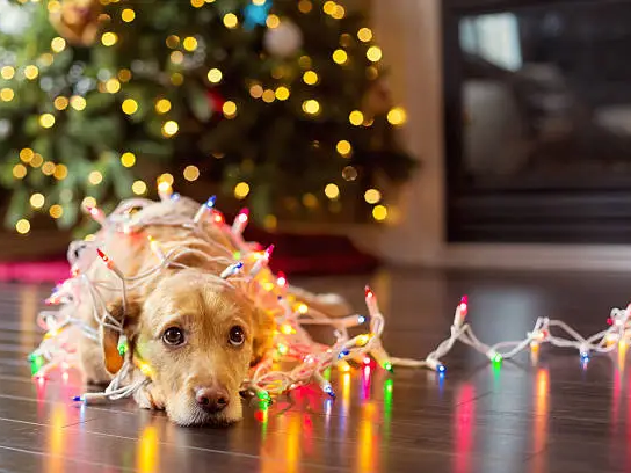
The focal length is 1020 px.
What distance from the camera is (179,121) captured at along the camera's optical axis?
392 cm

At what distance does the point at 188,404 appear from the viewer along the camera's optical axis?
1.38m

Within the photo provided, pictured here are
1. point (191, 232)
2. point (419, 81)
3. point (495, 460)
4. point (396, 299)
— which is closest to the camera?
point (495, 460)

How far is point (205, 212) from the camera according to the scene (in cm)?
192

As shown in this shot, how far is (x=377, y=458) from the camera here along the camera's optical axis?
1.22 metres

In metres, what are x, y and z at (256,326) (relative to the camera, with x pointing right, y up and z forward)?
(-0.09, -0.14, 1.59)

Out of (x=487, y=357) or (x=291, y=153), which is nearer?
(x=487, y=357)

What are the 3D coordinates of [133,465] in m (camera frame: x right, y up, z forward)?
(-0.21, -0.27, 1.20)

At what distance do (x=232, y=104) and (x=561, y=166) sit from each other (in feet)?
4.80

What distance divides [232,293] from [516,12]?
10.8ft

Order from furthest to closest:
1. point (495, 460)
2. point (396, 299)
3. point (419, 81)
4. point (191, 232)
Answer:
point (419, 81) > point (396, 299) > point (191, 232) > point (495, 460)

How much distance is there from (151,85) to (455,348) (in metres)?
2.11

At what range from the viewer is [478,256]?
460 centimetres

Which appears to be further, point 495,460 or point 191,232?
point 191,232

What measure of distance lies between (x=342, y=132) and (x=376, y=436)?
3026 millimetres

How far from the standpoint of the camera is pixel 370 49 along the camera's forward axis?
180 inches

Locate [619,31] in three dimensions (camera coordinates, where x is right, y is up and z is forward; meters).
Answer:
(1.27, 0.86, 4.27)

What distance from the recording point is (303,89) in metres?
4.15

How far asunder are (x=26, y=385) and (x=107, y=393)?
257 millimetres

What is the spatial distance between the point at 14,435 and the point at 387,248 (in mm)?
3562

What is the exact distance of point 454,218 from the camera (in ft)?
15.3

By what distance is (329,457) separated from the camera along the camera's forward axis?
1.23 m

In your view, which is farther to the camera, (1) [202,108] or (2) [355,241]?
(2) [355,241]
